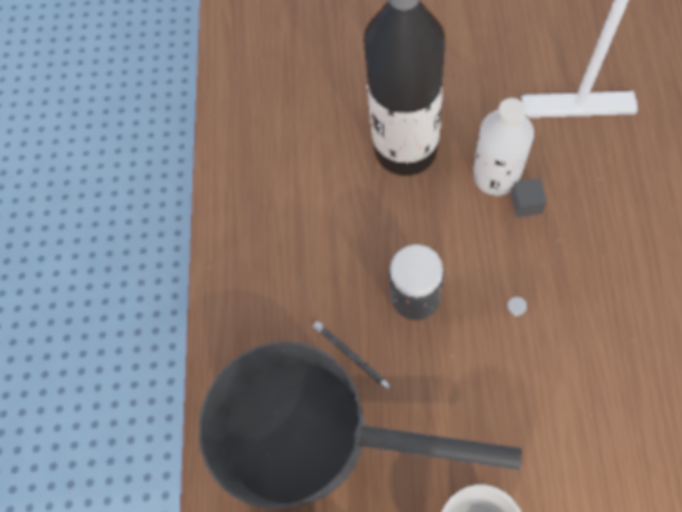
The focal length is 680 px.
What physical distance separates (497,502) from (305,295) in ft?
1.110

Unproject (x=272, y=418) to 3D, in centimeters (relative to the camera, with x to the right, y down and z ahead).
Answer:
(-7.8, 19.1, 82.4)

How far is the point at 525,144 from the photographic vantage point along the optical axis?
2.610 feet

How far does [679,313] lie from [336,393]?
1.439 feet

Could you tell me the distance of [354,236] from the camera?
2.951 ft

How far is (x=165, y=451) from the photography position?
151.2 centimetres

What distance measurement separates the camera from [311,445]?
808 mm

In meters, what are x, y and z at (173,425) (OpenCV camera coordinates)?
(-0.355, 0.363, 1.529)

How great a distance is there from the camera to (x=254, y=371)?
0.821 m

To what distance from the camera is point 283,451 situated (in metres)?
0.809

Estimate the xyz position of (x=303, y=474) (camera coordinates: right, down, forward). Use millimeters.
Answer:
(-41, 250, 798)

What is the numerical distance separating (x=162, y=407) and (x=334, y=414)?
831mm

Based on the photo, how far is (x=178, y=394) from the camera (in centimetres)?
155.2

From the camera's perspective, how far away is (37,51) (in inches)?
75.46

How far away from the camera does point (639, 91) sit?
0.937 m

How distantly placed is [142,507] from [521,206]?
106.0 centimetres
